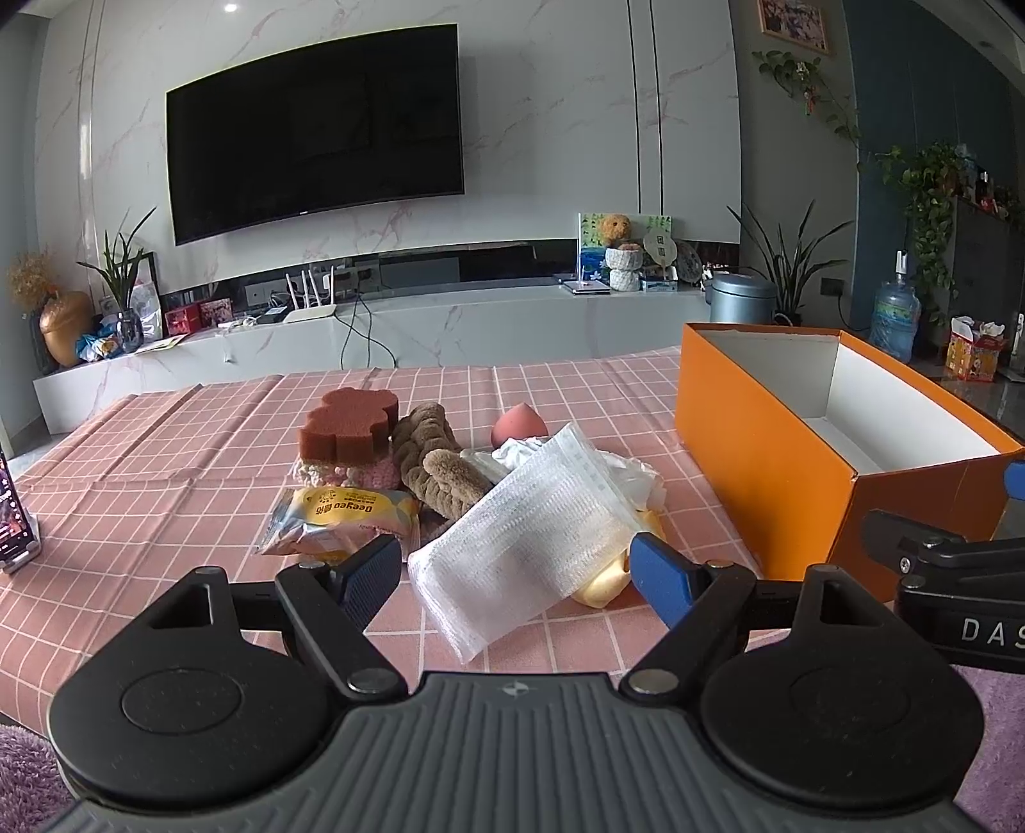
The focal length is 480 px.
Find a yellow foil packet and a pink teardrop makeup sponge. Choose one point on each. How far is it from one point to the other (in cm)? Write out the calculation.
Yellow foil packet: pixel (340, 513), depth ≈ 33.3 cm
Pink teardrop makeup sponge: pixel (519, 425), depth ≈ 43.1 cm
Offset across the image ≈ 14.8 cm
Depth offset = 43.1 − 33.3 = 9.8 cm
Distance = √(offset across the image² + depth offset²) = √(14.8² + 9.8²) = 17.8 cm
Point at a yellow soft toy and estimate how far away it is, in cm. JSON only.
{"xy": [603, 580], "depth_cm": 26.5}
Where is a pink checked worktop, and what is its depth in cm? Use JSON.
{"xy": [161, 487], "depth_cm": 42.8}
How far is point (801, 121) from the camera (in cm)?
152.2
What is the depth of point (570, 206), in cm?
168.1
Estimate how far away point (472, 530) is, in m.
0.279
